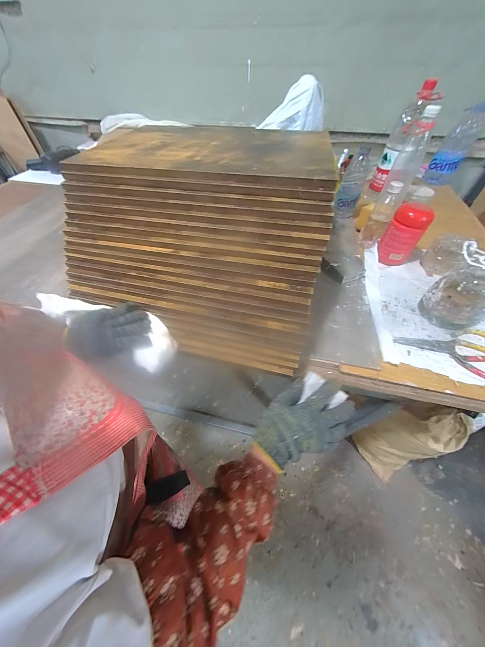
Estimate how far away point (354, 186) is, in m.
0.633
